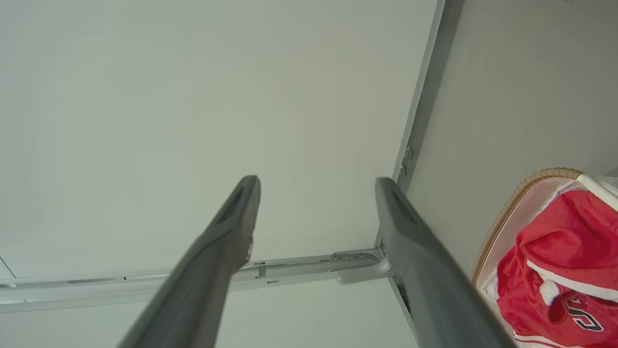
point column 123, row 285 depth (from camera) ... 33.0 inches
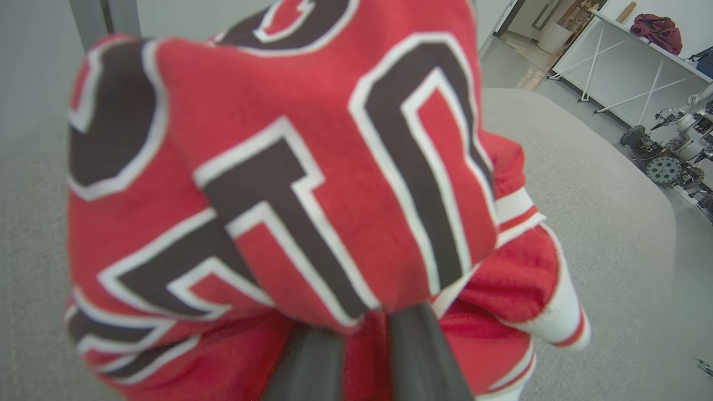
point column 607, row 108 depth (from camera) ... 109.5 inches
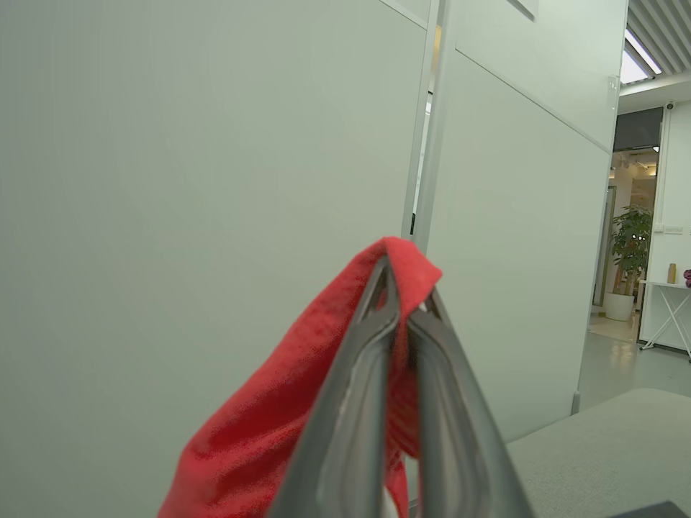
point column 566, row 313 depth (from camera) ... 47.6 inches
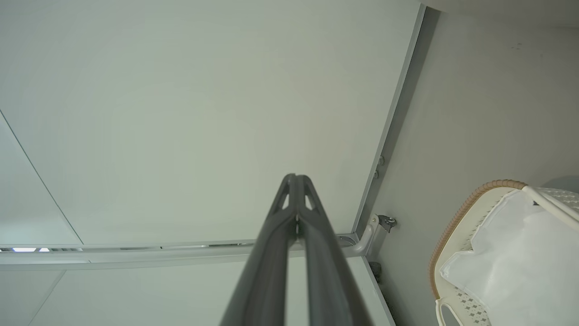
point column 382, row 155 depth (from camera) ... 35.8 inches
